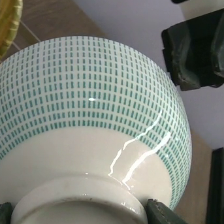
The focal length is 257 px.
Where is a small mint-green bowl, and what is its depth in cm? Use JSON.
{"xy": [75, 124], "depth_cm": 8.5}
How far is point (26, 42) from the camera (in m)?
0.463
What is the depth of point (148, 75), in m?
0.100
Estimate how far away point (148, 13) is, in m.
0.638
